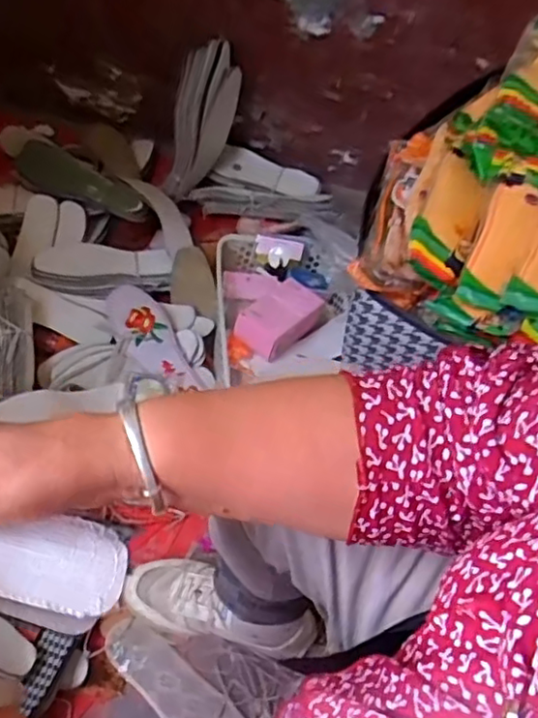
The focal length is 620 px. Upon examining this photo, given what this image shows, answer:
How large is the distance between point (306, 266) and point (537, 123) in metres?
0.36

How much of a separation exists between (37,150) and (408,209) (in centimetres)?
61.9

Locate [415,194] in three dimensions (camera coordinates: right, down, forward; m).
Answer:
(0.136, -0.152, 0.711)

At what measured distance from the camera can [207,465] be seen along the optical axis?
30.3 centimetres

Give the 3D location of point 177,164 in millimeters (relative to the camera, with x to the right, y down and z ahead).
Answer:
(-173, -302, 1108)

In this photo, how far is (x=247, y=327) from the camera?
856mm

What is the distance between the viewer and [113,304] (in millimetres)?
957

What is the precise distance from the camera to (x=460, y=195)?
27.37 inches

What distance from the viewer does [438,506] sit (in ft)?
1.11

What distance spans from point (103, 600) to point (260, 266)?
0.73 meters

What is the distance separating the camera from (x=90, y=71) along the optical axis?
114.2cm

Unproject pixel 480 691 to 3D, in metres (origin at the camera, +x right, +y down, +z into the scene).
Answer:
(0.081, 0.136, 0.244)

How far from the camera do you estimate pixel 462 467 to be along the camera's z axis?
331mm

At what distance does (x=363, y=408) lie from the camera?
1.097 ft

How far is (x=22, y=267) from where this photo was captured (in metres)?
0.96
